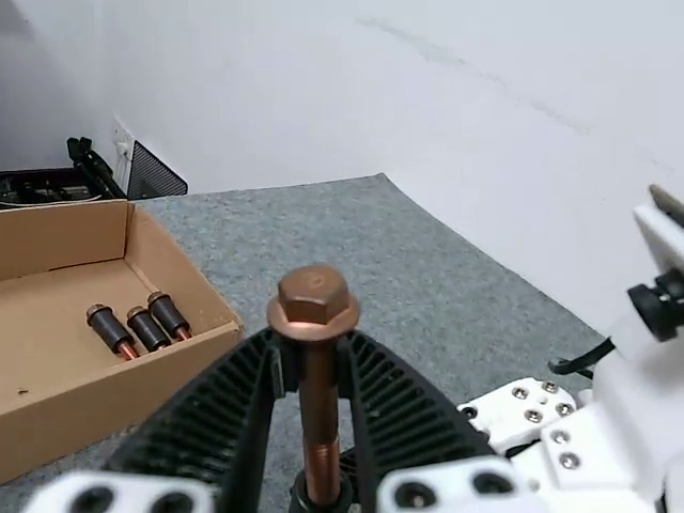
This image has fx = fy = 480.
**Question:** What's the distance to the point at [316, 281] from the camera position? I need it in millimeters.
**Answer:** Roughly 119 mm.

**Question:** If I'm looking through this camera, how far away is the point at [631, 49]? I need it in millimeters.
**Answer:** The point at [631, 49] sits about 533 mm away.

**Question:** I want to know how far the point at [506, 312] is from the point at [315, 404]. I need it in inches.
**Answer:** It comes to 21.5 in.

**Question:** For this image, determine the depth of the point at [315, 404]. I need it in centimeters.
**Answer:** 13.0 cm from the camera.

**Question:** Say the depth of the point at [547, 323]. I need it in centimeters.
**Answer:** 62.1 cm or so.

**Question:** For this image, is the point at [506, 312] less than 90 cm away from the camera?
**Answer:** yes

